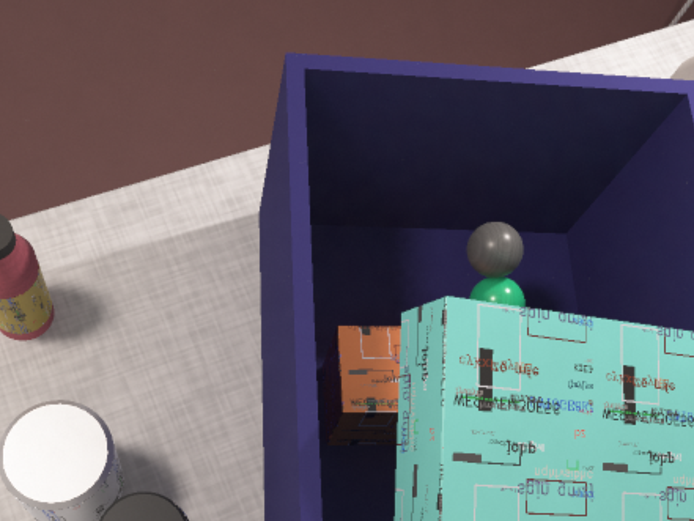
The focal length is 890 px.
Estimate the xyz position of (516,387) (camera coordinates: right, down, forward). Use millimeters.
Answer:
(95, 71, 494)

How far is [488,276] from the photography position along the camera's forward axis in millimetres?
682

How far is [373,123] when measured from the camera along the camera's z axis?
66.3 cm

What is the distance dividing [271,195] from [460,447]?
0.937 feet

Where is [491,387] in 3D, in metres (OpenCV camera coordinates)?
(0.080, 0.070, 0.487)

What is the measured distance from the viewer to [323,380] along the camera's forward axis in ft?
2.408

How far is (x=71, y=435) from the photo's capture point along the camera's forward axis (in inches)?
22.78

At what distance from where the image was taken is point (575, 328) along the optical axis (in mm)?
518

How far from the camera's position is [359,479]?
0.707m

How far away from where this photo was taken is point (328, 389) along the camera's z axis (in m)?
0.709

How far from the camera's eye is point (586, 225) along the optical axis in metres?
0.802
